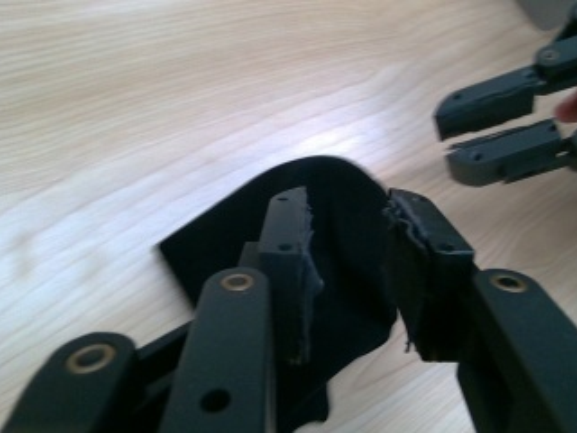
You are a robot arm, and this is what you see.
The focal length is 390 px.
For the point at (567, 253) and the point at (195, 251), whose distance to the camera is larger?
The point at (567, 253).
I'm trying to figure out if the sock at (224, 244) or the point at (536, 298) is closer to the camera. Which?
The point at (536, 298).
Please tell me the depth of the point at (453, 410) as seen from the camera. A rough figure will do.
18 centimetres.
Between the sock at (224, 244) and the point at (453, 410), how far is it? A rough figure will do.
13 centimetres.
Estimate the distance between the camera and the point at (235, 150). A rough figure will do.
18 centimetres.
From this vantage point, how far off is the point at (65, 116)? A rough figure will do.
16 centimetres.
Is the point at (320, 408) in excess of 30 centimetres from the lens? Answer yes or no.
No.
